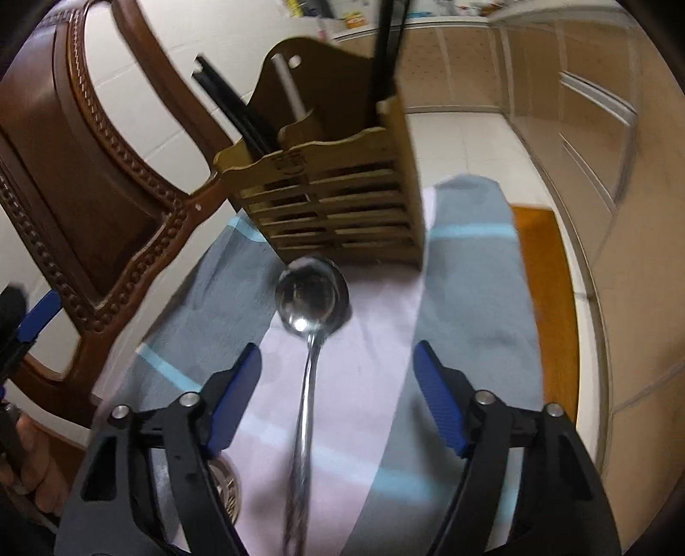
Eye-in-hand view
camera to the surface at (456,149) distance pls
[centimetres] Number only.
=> 117.9
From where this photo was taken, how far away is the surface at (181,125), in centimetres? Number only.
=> 26.3
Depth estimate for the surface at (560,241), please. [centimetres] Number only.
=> 18.5
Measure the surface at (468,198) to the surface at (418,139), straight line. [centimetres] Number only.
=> 139.0
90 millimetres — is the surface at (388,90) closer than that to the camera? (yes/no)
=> no
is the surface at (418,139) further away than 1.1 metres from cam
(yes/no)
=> yes
